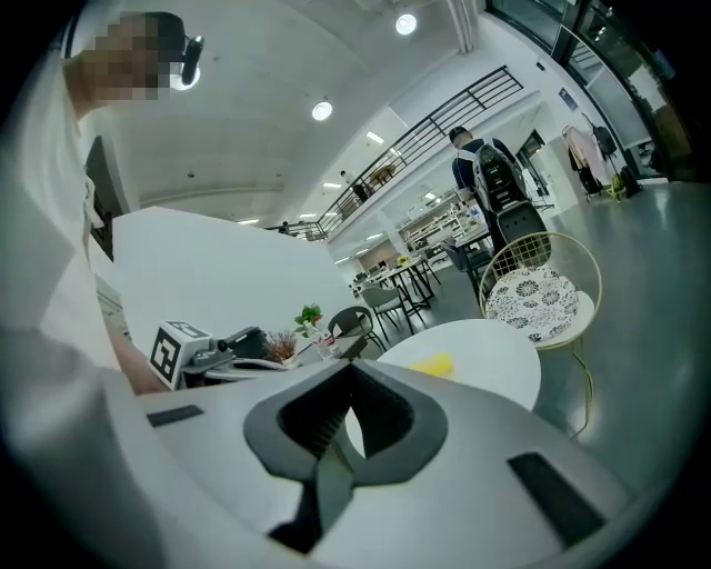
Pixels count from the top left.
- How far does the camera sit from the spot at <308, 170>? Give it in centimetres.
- 492.7 centimetres or so.
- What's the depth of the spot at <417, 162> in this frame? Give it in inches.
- That's 138.8 inches.
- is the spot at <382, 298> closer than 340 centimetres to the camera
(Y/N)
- Y
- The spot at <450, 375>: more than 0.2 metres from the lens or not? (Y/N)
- Y
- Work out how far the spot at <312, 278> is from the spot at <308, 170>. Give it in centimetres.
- Around 401.0 centimetres.
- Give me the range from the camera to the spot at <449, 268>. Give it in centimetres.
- About 375.0 centimetres from the camera.
